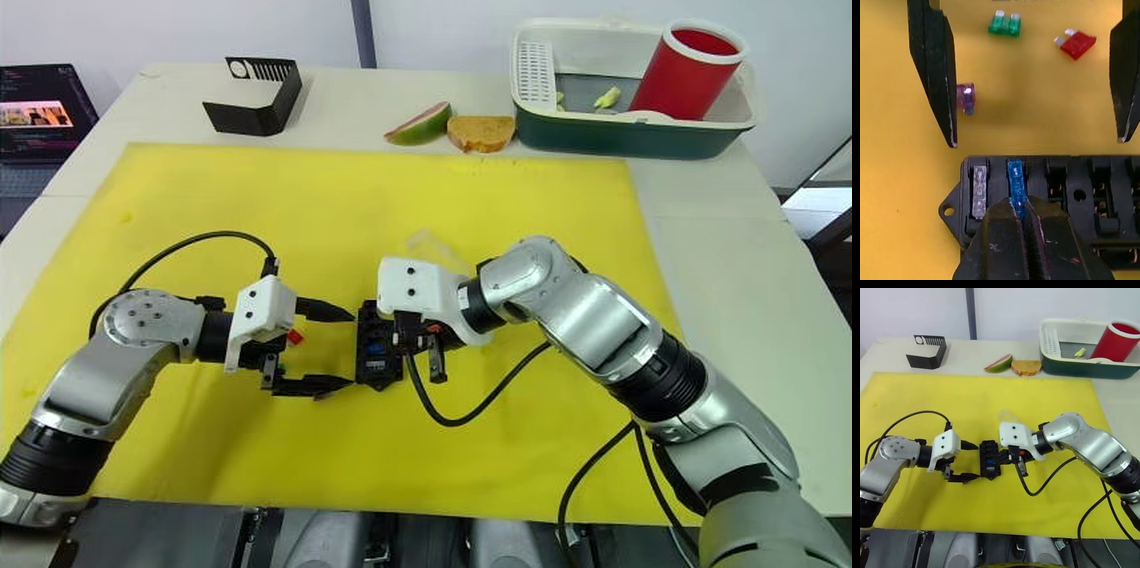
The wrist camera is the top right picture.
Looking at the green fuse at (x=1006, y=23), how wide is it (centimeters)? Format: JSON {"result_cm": 1.7}
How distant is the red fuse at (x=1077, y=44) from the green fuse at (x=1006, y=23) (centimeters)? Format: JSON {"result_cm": 4.2}
